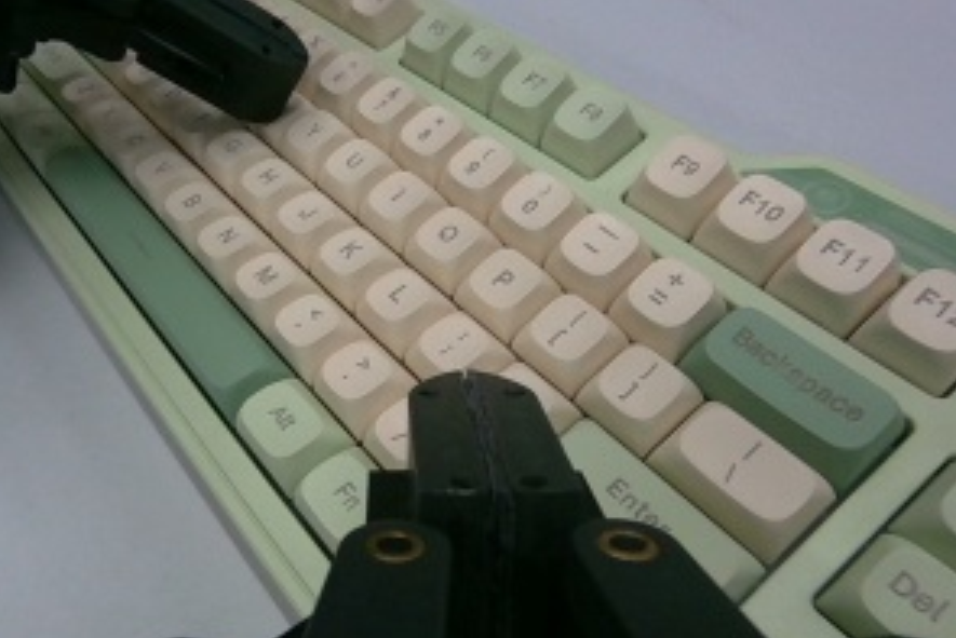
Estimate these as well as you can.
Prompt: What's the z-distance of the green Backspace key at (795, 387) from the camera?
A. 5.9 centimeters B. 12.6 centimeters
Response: B

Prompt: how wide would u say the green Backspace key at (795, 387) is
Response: 1.8 centimeters.

